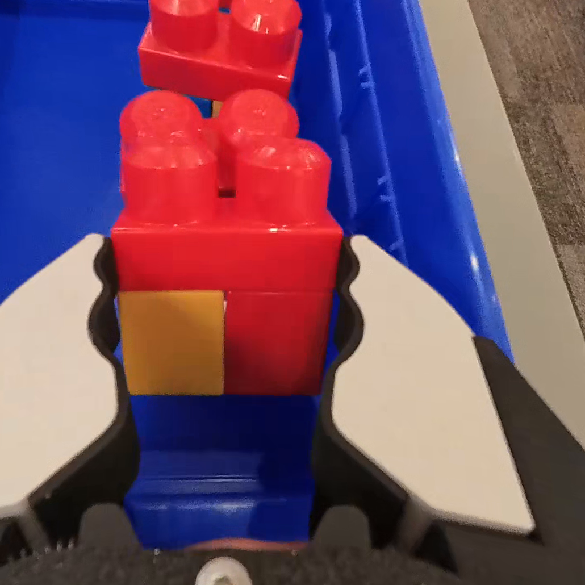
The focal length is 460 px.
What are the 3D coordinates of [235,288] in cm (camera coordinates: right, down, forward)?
(-1.8, -0.2, 12.8)

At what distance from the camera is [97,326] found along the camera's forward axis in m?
0.09

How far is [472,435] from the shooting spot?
0.250 ft

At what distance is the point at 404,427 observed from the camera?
0.248ft

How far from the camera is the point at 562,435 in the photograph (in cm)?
7.9

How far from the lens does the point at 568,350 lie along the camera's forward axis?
232mm

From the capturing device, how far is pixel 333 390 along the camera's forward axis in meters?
0.08

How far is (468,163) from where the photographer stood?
0.26 m

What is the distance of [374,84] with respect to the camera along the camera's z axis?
162 millimetres

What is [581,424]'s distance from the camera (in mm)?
220
